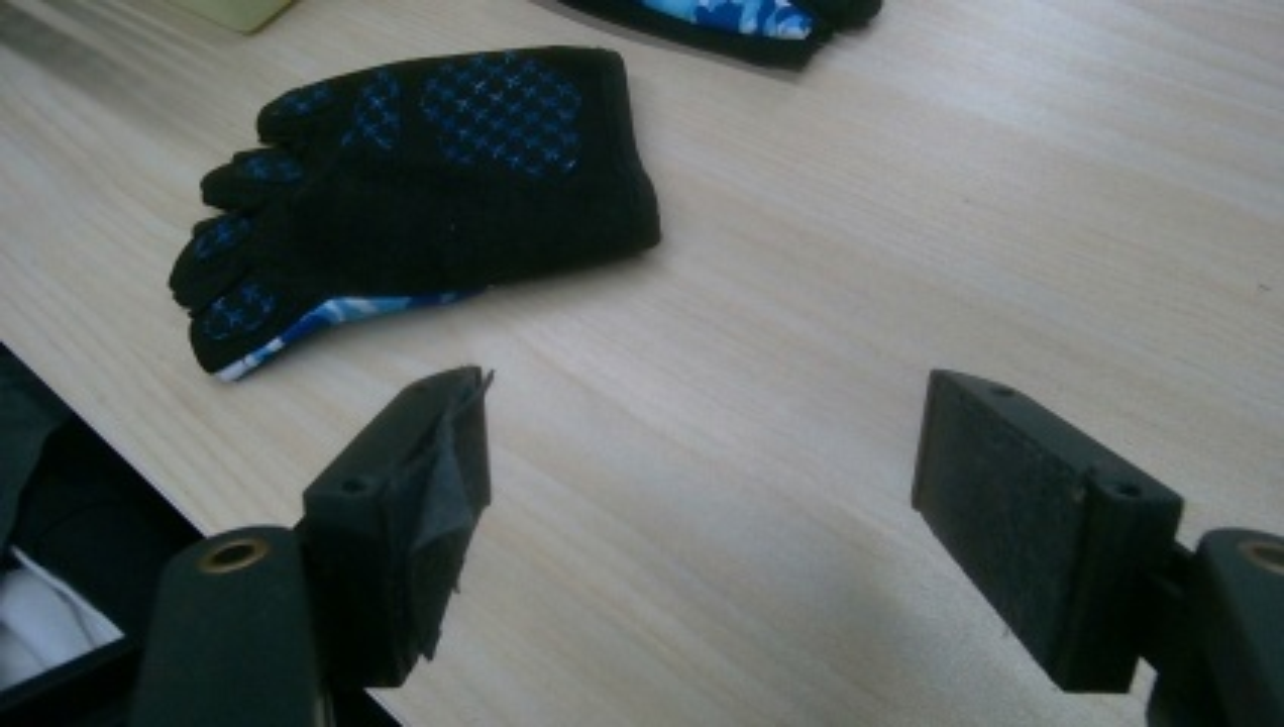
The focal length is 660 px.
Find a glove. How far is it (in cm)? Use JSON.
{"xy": [446, 180], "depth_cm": 16.1}
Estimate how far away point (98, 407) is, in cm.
15.9
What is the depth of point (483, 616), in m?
0.128
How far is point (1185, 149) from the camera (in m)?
0.160
